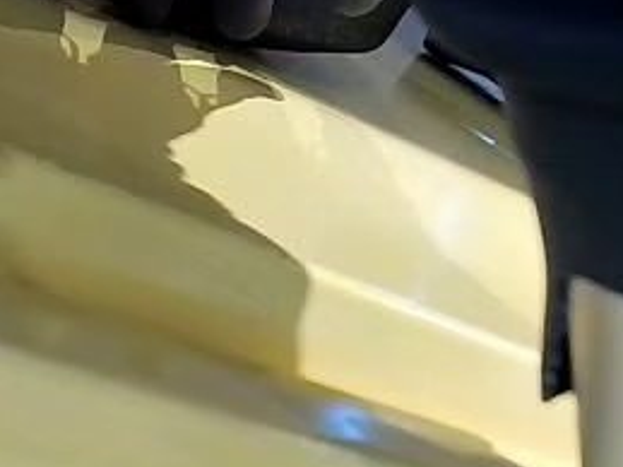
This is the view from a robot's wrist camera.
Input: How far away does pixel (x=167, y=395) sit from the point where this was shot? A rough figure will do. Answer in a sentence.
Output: The distance between the lens and pixel (x=167, y=395) is 0.07 m.
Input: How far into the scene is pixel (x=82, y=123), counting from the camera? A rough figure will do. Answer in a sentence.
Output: The depth of pixel (x=82, y=123) is 0.08 m.
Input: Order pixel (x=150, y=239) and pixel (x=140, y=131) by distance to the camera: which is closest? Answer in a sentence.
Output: Of pixel (x=150, y=239) and pixel (x=140, y=131), the camera is closer to pixel (x=150, y=239).
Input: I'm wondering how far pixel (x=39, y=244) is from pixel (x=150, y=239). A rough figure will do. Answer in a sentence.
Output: Pixel (x=39, y=244) lies at a distance from pixel (x=150, y=239) of about 0.01 m.
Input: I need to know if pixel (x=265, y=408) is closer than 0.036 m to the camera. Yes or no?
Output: no
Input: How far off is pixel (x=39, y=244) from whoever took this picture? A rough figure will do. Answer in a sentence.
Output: Pixel (x=39, y=244) is at a depth of 0.06 m.
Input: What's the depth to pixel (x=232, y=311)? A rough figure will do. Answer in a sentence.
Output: Seen from the camera, pixel (x=232, y=311) lies at a depth of 0.07 m.
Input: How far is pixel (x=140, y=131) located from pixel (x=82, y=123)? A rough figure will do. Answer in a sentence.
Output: The vector from pixel (x=140, y=131) to pixel (x=82, y=123) has a length of 0.01 m.
